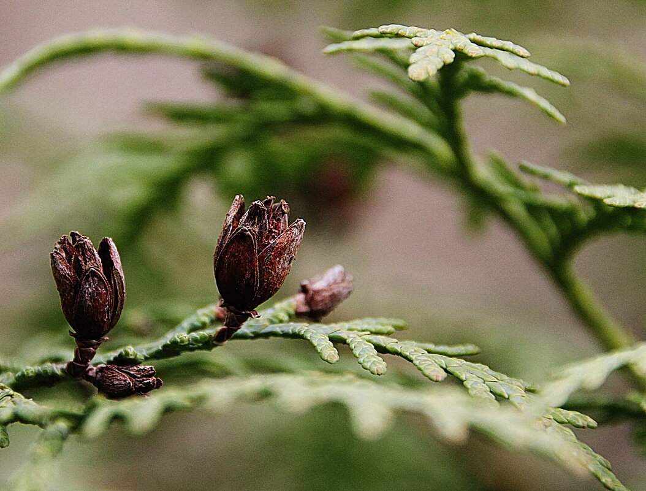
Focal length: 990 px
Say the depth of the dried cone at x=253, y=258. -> 0.090m.
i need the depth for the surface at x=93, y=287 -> 0.089m.
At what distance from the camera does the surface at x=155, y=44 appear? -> 0.124m.
